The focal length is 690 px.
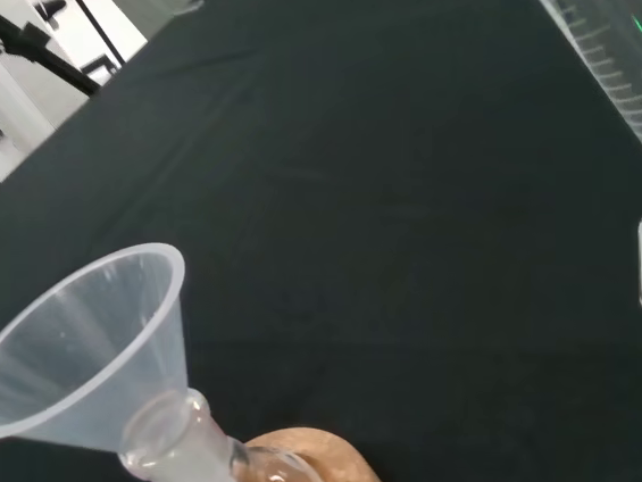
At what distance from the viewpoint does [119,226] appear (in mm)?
510

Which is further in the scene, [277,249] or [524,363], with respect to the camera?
[277,249]

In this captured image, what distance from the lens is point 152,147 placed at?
59.7 centimetres

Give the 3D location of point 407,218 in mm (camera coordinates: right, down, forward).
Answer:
(46, -12, 366)

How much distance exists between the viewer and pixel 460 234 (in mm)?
338

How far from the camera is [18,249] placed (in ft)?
1.827

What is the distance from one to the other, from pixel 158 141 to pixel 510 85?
31.4 cm

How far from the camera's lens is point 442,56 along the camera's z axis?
1.592ft

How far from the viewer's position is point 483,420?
0.257 meters

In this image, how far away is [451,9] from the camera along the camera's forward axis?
536 millimetres

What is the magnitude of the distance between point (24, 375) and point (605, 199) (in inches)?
9.77

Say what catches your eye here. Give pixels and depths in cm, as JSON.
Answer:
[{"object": "funnel", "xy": [82, 355], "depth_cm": 19.7}]

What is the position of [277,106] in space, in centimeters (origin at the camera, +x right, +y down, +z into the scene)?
(-3.4, -10.6, 54.7)

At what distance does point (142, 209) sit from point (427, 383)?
304mm

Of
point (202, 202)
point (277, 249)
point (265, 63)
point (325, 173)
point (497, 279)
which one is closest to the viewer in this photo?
point (497, 279)

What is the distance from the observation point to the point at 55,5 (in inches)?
128.40

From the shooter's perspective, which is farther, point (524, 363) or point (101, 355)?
point (524, 363)

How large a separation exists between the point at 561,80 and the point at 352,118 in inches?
5.52
